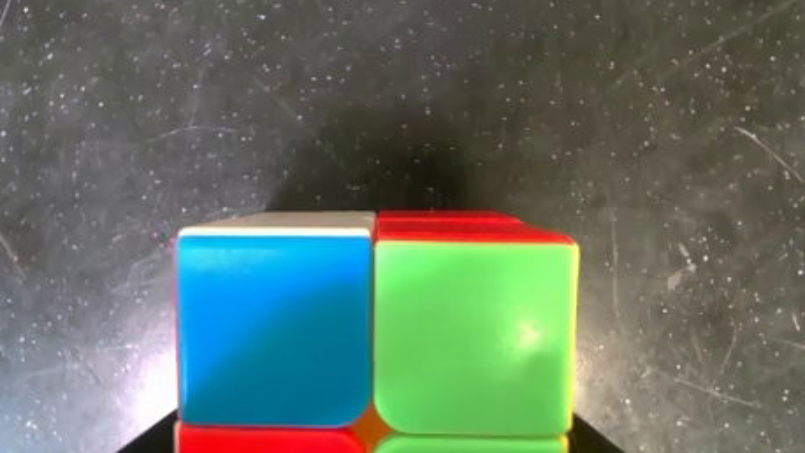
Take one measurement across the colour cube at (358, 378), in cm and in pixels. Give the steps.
Real size ≈ 5.1 cm
Edge pixels: (180, 378), (572, 378)
Size in pixels = 572 − 180 = 392 px
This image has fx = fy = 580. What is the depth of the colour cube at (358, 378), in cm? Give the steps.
Depth = focal length × real size / size in pixels = 580 × 5.1 / 392 = 7.5 cm
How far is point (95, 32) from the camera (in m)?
0.121
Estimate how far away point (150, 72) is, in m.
0.121
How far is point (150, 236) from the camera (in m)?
0.124
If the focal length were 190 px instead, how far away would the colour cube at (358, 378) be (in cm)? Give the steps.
Depth = focal length × real size / size in pixels = 190 × 5.1 / 392 = 2.5 cm
